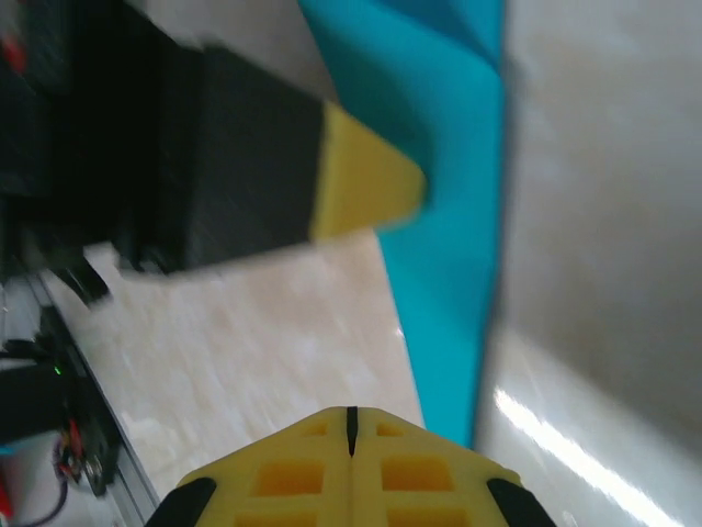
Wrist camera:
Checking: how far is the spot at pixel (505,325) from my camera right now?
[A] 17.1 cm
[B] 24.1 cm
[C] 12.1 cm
C
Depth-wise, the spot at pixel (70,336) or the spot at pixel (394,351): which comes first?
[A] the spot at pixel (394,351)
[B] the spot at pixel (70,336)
A
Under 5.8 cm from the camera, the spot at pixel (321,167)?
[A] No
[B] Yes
A
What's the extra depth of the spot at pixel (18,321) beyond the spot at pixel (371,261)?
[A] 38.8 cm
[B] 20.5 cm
A
